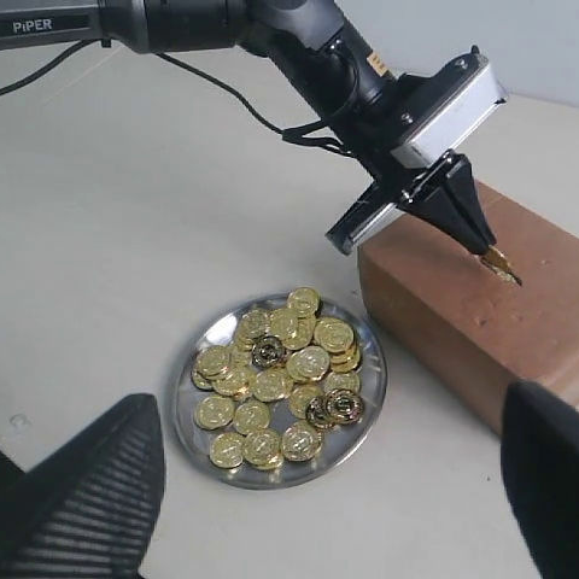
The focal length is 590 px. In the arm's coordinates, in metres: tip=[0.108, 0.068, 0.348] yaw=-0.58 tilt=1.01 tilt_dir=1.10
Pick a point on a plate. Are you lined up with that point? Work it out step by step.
Plate: at (341, 440)
Going straight down, the gripper lands: below the image
Gap right in the image ≈ -0.042 m
Gap up in the image ≈ 0.145 m
Image right, in the arm's axes = (cos(yaw), sin(yaw)) = (cos(-0.58), sin(-0.58)) = (0.836, -0.548)
Image up, in the arm's axes = (-sin(yaw), cos(yaw)) = (0.548, 0.836)
Move = gap right × image right + gap up × image up = -0.042 × (0.836, -0.548) + 0.145 × (0.548, 0.836) = (0.044, 0.144) m
New position = tip + move = (0.108, 0.068) + (0.044, 0.144) = (0.152, 0.212) m
Length of the move = √(0.044² + 0.144²) = 0.151 m
Lined up (within 0.02 m)? 0.151 ≥ 0.02, so no
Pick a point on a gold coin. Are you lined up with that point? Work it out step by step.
Gold coin: at (226, 455)
Going straight down, the gripper lands: below the image
Gap right in the image ≈ -0.144 m
Gap up in the image ≈ 0.136 m
Image right, in the arm's axes = (cos(yaw), sin(yaw)) = (cos(-0.58), sin(-0.58)) = (0.836, -0.548)
Image up, in the arm's axes = (-sin(yaw), cos(yaw)) = (0.548, 0.836)
Move = gap right × image right + gap up × image up = -0.144 × (0.836, -0.548) + 0.136 × (0.548, 0.836) = (-0.046, 0.193) m
New position = tip + move = (0.108, 0.068) + (-0.046, 0.193) = (0.062, 0.261) m
Length of the move = √((-0.046)² + 0.193²) = 0.198 m
Lined up (within 0.02 m)? 0.198 ≥ 0.02, so no
